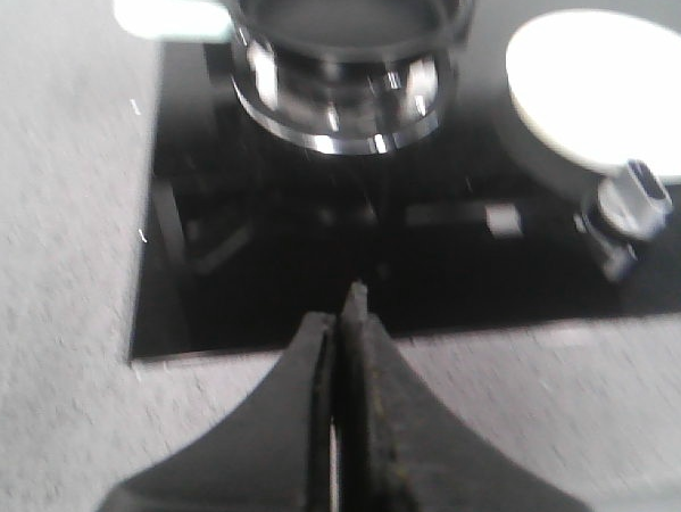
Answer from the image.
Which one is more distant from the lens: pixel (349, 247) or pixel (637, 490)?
Pixel (349, 247).
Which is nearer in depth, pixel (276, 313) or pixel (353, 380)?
Pixel (353, 380).
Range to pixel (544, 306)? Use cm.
33.3 centimeters.
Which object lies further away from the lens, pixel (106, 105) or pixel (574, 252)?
Pixel (106, 105).
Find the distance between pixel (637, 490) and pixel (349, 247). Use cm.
19.7 centimeters.
